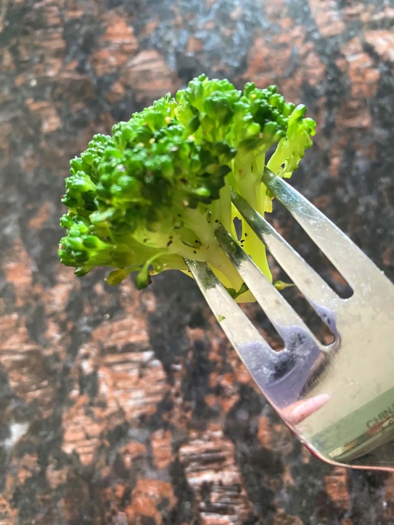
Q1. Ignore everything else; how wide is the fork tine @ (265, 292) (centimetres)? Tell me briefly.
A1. The width across the fork tine @ (265, 292) works out to 0.4 centimetres.

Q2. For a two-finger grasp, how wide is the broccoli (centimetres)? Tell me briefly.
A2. The broccoli is roughly 4.7 centimetres across.

